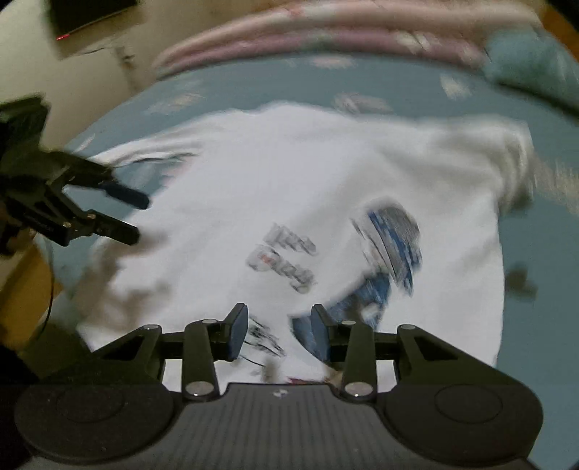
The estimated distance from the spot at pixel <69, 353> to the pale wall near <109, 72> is 196 centimeters.
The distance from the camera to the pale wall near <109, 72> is 126 centimeters.
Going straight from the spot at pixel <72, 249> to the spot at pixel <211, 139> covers 29 centimeters.
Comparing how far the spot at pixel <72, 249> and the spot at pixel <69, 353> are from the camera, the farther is the spot at pixel <72, 249>.
